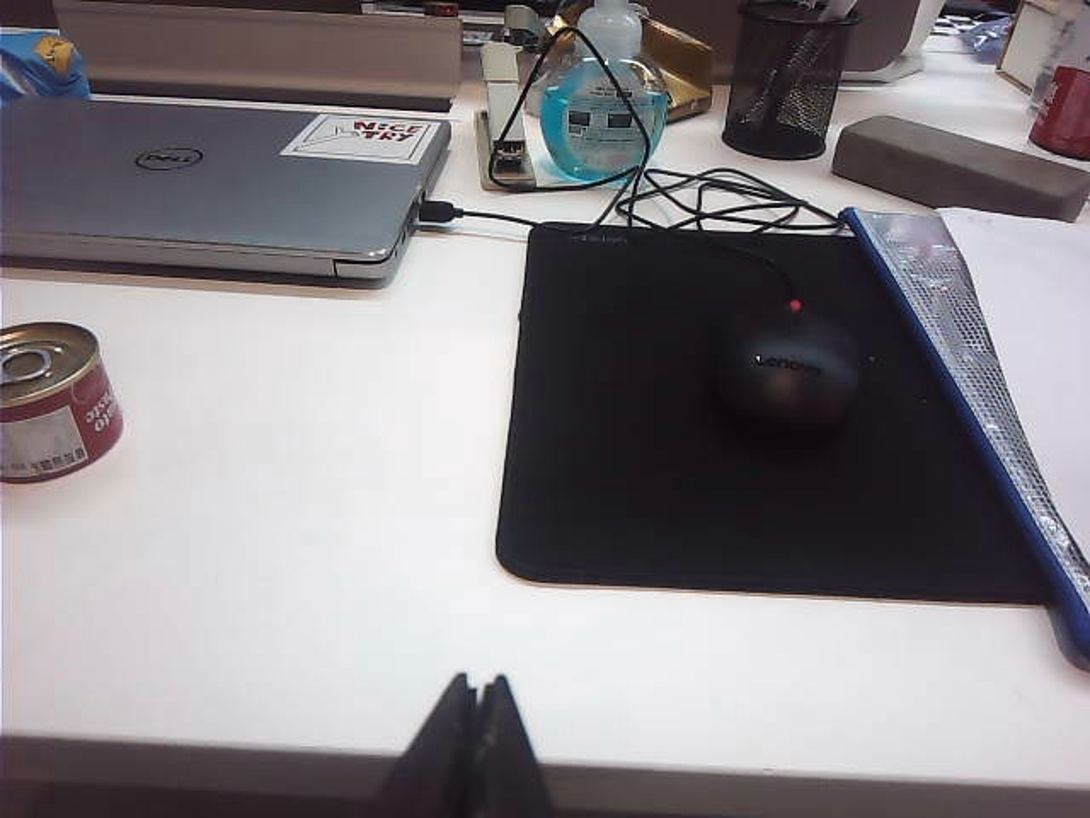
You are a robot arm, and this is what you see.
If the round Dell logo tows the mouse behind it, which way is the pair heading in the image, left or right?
left
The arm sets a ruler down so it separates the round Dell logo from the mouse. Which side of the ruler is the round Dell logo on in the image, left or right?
left
